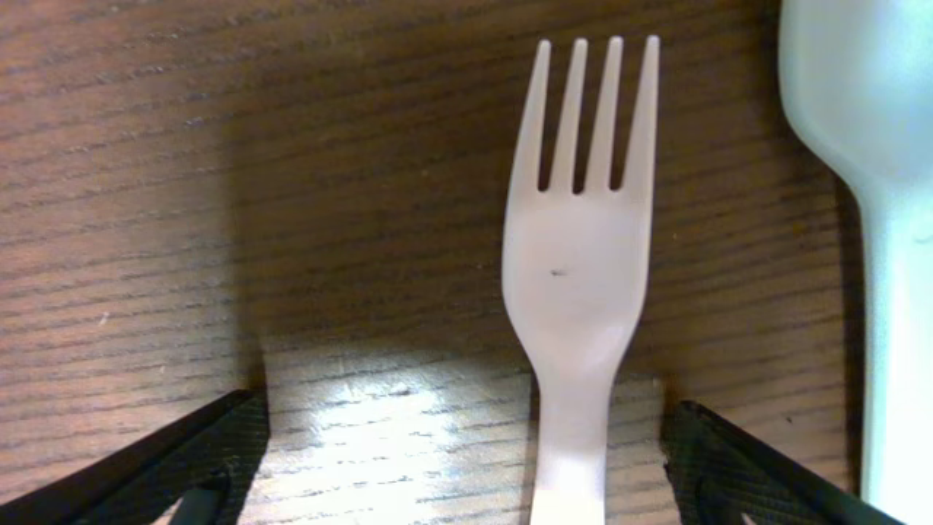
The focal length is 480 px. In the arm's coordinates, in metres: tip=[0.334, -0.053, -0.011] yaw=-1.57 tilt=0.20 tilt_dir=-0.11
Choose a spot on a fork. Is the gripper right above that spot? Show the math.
Fork: at (578, 234)
Going straight down, the gripper lands at: (461, 429)
Error right in the image ≈ 0.021 m
Error up in the image ≈ 0.040 m
Image right, in the arm's axes = (cos(yaw), sin(yaw)) = (cos(-1.57), sin(-1.57)) = (0.001, -1.000)
Image up, in the arm's axes = (-sin(yaw), cos(yaw)) = (1.000, 0.001)
Move = error right · image right + error up · image up = 0.021 · (0.001, -1.000) + 0.040 · (1.000, 0.001) = (0.040, -0.021) m
Target = tip + move = (0.334, -0.053) + (0.040, -0.021) = (0.374, -0.074) m
Distance to move = √(0.040² + (-0.021)²) = 0.045 m
Lined up (within 0.02 m)? 0.045 ≥ 0.02, so no
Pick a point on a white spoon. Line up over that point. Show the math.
White spoon: at (856, 43)
Going straight down, the gripper lands at: (461, 429)
Error right in the image ≈ 0.063 m
Error up in the image ≈ 0.072 m
Image right, in the arm's axes = (cos(yaw), sin(yaw)) = (cos(-1.57), sin(-1.57)) = (0.001, -1.000)
Image up, in the arm's axes = (-sin(yaw), cos(yaw)) = (1.000, 0.001)
Move = error right · image right + error up · image up = 0.063 · (0.001, -1.000) + 0.072 · (1.000, 0.001) = (0.072, -0.063) m
Target = tip + move = (0.334, -0.053) + (0.072, -0.063) = (0.406, -0.116) m
Distance to move = √(0.072² + (-0.063)²) = 0.096 m
Lined up to begin with (within 0.02 m)? 0.096 ≥ 0.02, so no
